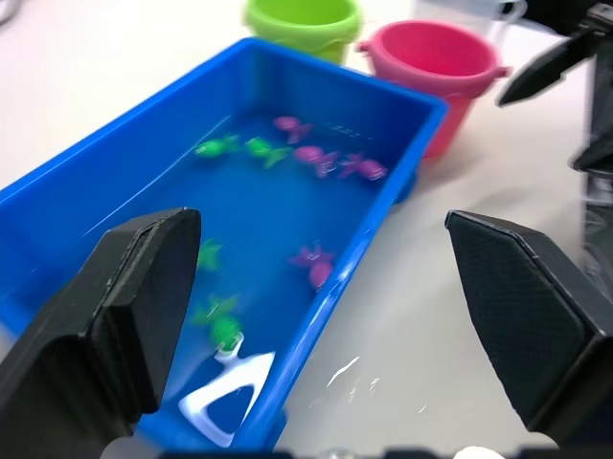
(1) Pixel 121,128 is less than 0.51 metres from camera, true?
Solution: Yes
(2) The green fish at 222,324 is less than 0.42 metres from camera, true?
Solution: Yes
(3) Pixel 189,284 is less than 0.21 metres from camera, true?
Solution: Yes
(4) Pixel 228,172 is less than 0.6 metres from camera, true?
Solution: Yes
(5) Pixel 476,237 is less than 0.1 metres from camera, true?
Solution: Yes
